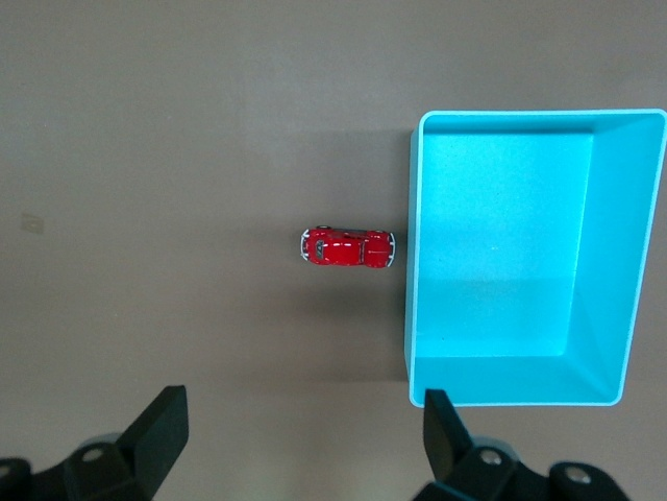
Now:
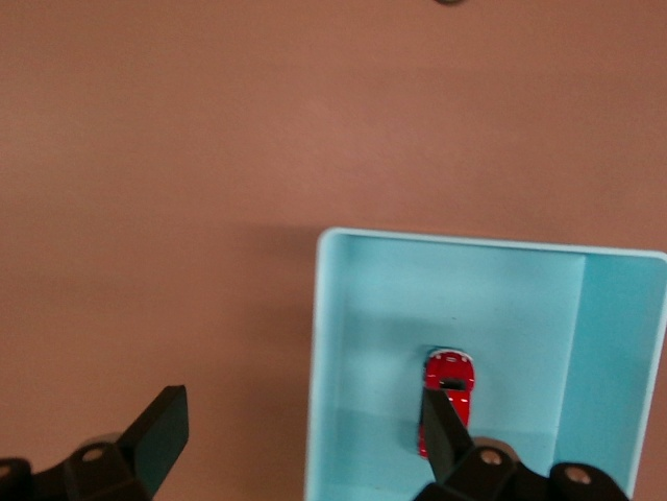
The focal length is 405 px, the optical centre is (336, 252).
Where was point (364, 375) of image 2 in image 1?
[430, 248]
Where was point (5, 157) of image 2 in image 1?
[106, 91]
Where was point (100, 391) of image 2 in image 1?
[206, 292]
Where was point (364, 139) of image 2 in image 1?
[423, 54]
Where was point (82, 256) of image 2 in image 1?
[184, 174]
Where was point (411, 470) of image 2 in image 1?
[469, 320]
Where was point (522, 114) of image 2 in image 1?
[544, 26]
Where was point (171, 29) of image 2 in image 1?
out of view
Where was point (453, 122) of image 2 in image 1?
[492, 36]
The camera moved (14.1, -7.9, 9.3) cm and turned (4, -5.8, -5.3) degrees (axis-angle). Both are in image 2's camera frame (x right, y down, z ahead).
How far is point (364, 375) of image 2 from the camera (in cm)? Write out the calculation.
Match in image 1: (430, 248)
Lens distortion: small
With the camera's turn undone = (430, 248) rotated by (-4, 5.8, 5.3) degrees = (473, 288)
Parallax in x = 473 - 364 = 109 px
Pixels from centre = 473 - 336 = 137 px
Depth = (focal length * move right - pixels from centre * move ahead) / parallax = (405 * 14.1 - 137 * 9.3) / 109 = (5710.5 - 1274.1) / 109 = 4436.4 / 109 = 40.7 cm
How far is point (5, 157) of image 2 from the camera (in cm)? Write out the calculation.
Match in image 1: (106, 91)
Lens distortion: small
With the camera's turn undone = (106, 91) rotated by (-4, 5.8, 5.3) degrees = (176, 113)
Parallax in x = 176 - 5 = 171 px
Pixels from centre = 176 - 336 = -160 px
Depth = (focal length * move right - pixels from centre * move ahead) / parallax = (405 * 14.1 - (-160) * 9.3) / 171 = (5710.5 - (-1488)) / 171 = 7198.5 / 171 = 42.1 cm
